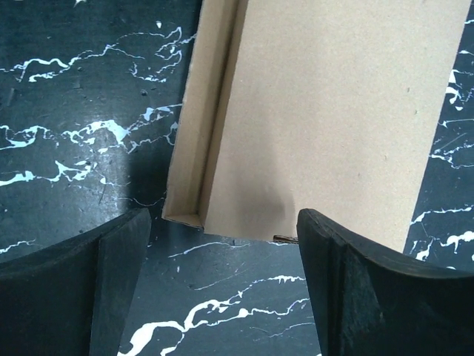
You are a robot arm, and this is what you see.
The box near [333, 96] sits 0.09 m from the gripper's fingertips.
